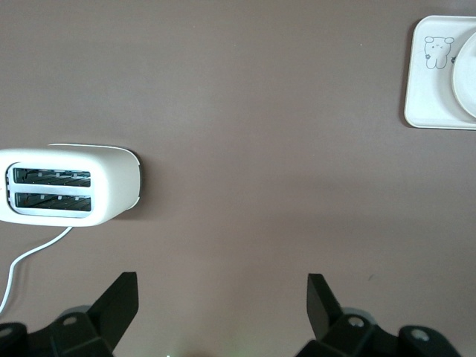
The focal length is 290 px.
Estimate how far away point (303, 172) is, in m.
0.629
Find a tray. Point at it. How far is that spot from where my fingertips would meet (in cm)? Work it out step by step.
Where the fingertips would meet: pixel (222, 290), depth ~ 16.4 cm
Tray: pixel (428, 82), depth ~ 59.8 cm
Forward = object depth - fingertip depth = 59.8 - 16.4 = 43.4 cm
Right of the fingertips ~ 40.5 cm
Down from the fingertips ~ -27.1 cm
Straight-line distance = sqrt(forward**2 + right**2 + down**2) = sqrt(43.4**2 + 40.5**2 + (-27.1)**2) = 65.3 cm
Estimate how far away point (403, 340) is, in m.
0.096
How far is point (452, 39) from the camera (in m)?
0.586
